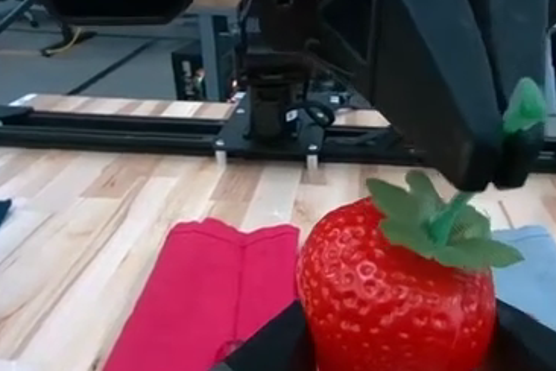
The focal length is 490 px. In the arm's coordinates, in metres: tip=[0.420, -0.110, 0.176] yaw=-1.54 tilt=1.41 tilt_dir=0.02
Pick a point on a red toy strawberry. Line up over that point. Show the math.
Red toy strawberry: at (391, 320)
Where the gripper would land: (392, 318)
Offset right in the picture ≈ -0.004 m
Offset up in the picture ≈ -0.021 m
Picture right, in the arm's axes = (cos(yaw), sin(yaw)) = (cos(-1.54), sin(-1.54)) = (0.031, -1.000)
Picture up, in the arm's axes = (-sin(yaw), cos(yaw)) = (1.000, 0.031)
Move = offset right × picture right + offset up × picture up = -0.004 × (0.031, -1.000) + (-0.021) × (1.000, 0.031) = (-0.021, 0.003) m
Goal = tip + move = (0.420, -0.110) + (-0.021, 0.003) = (0.399, -0.107) m
Length of the move = √((-0.021)² + 0.003²) = 0.021 m
Lined up to begin with (within 0.02 m)? 0.021 ≥ 0.02, so no
